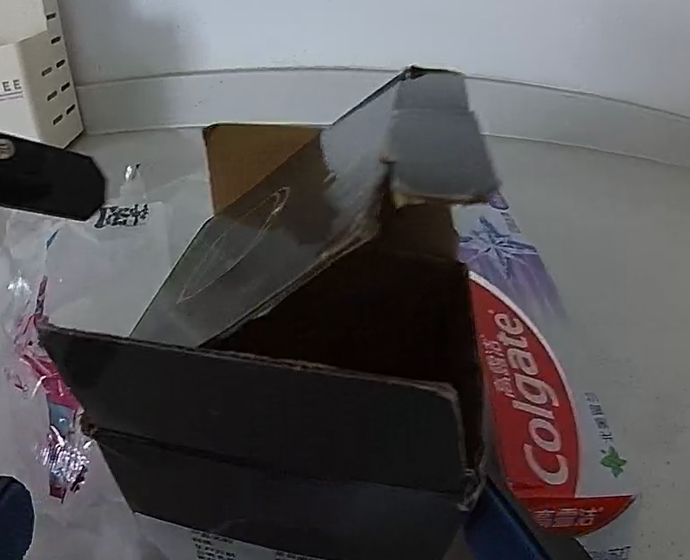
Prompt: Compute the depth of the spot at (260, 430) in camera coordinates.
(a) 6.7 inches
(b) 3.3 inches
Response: (b)

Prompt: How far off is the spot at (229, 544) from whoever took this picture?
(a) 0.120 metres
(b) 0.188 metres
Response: (a)

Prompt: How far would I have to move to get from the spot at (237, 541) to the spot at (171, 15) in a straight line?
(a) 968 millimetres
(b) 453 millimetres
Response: (b)

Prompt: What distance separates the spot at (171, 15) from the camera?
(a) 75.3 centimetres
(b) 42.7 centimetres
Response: (b)

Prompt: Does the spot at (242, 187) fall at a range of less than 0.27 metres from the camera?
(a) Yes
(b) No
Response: (a)

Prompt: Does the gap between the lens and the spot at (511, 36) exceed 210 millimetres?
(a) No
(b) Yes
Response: (b)

